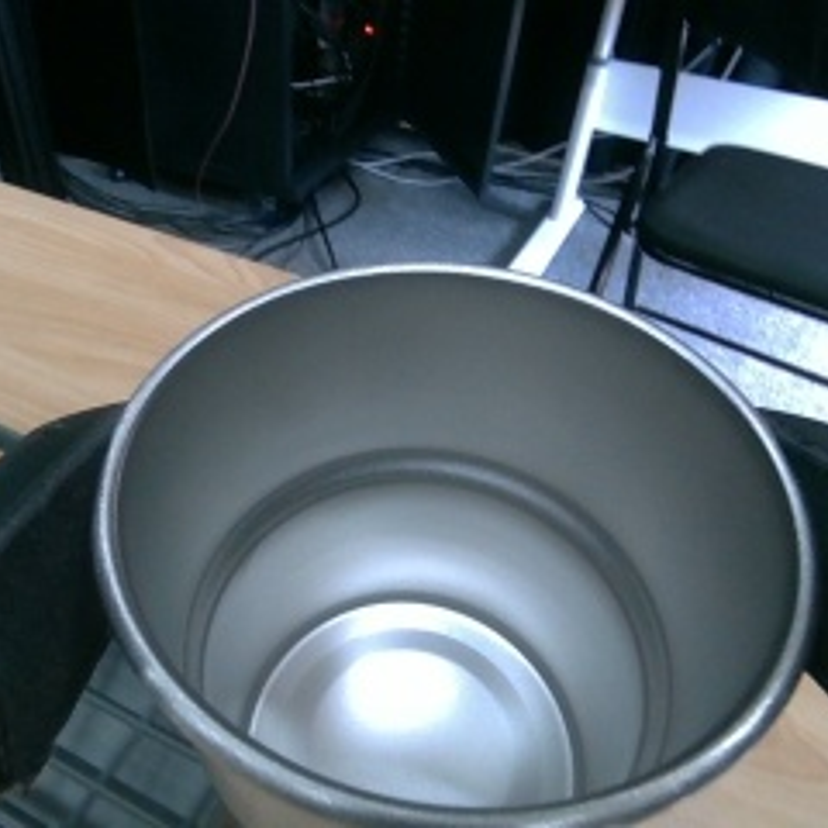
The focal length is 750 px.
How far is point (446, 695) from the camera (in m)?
0.12
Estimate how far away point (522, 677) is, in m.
0.13
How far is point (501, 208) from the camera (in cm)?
189.9
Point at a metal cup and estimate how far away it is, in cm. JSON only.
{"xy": [457, 577], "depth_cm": 13.0}
